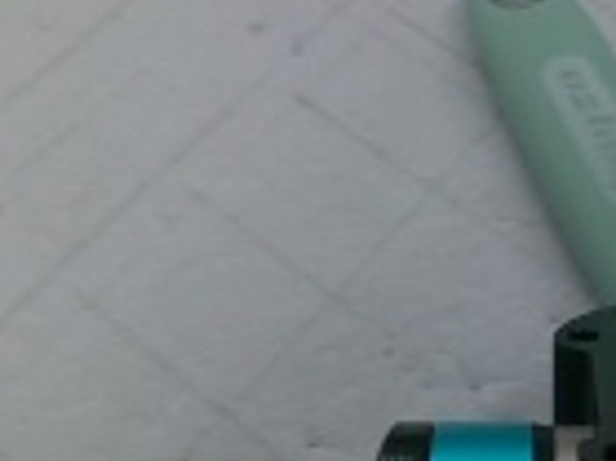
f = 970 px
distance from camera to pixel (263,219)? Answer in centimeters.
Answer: I'd say 13 centimeters.
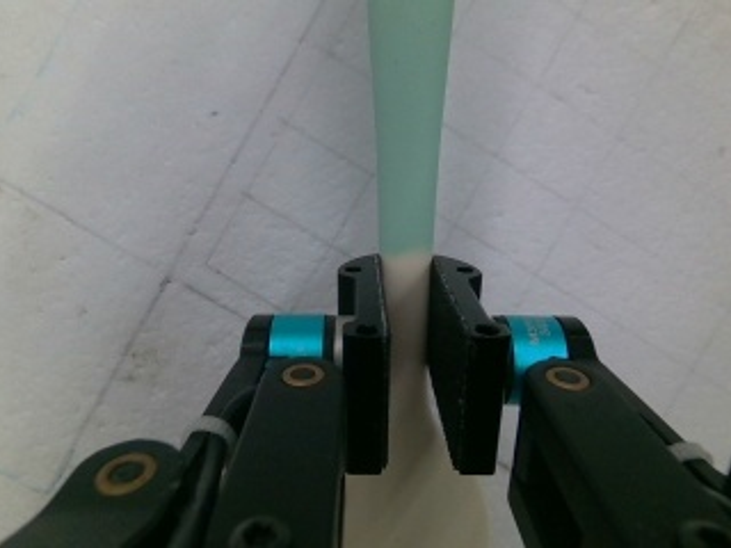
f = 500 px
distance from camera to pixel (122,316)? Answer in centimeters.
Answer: I'd say 12 centimeters.
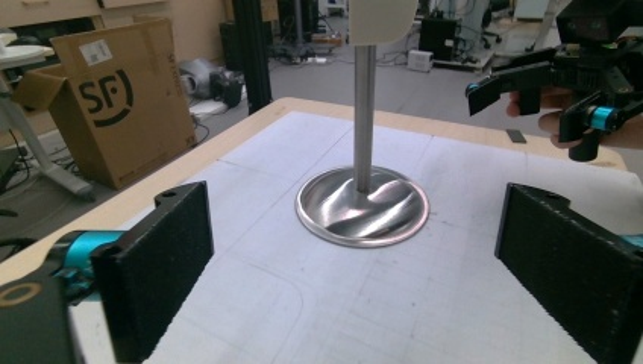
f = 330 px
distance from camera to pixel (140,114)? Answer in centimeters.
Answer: I'd say 155 centimeters.
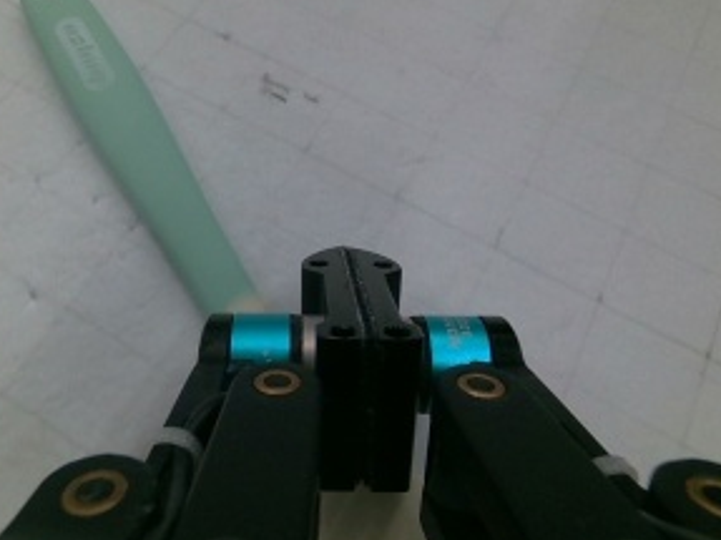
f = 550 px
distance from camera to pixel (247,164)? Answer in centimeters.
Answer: I'd say 13 centimeters.
